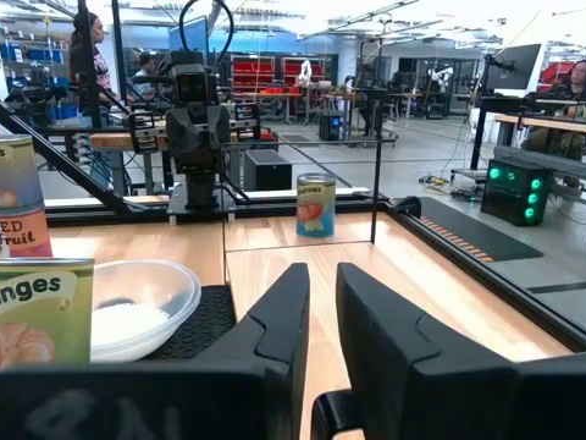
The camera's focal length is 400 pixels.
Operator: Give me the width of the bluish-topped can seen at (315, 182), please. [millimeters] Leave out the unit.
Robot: 62
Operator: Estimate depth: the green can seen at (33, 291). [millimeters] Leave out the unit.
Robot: 231
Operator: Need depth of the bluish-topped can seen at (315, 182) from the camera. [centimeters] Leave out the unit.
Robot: 65.6
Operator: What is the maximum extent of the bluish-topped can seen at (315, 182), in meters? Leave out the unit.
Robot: 0.107
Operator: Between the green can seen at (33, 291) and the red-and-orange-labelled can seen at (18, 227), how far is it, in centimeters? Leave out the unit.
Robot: 37.8
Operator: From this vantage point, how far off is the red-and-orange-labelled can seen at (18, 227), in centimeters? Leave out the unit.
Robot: 53.8
